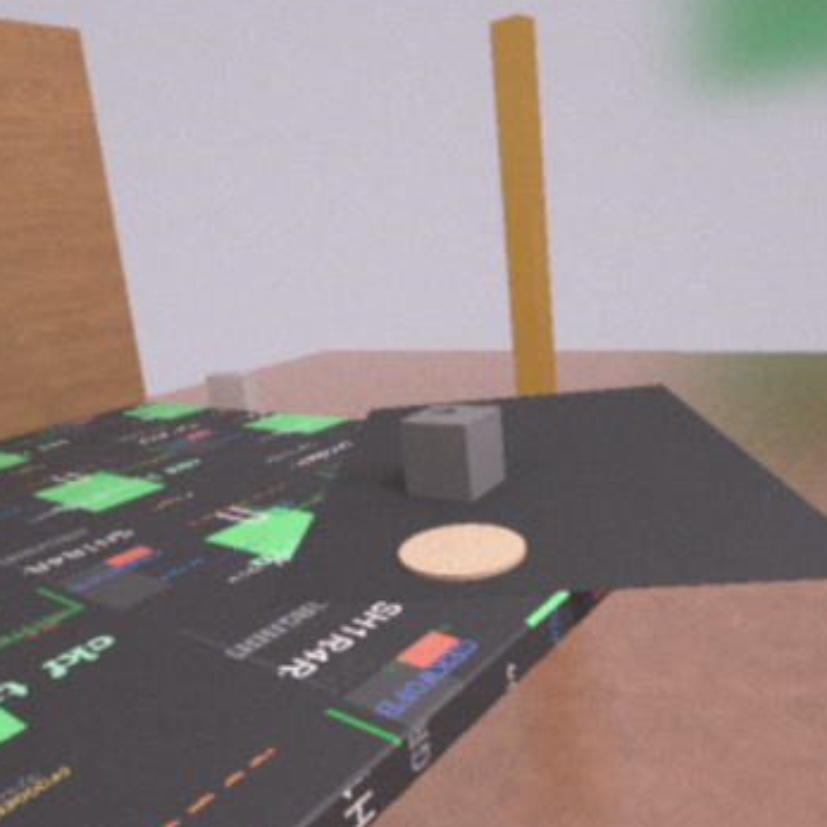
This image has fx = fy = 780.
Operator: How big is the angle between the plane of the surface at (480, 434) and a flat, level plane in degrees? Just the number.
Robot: 89
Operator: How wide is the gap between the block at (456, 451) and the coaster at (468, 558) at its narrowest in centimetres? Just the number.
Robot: 6.3
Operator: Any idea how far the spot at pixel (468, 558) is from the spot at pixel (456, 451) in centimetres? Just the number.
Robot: 13.8
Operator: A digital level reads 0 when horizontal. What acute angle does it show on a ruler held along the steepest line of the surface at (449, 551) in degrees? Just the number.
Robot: 0
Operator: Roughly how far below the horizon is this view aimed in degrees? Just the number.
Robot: 13
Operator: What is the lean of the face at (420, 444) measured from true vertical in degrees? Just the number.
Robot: 0
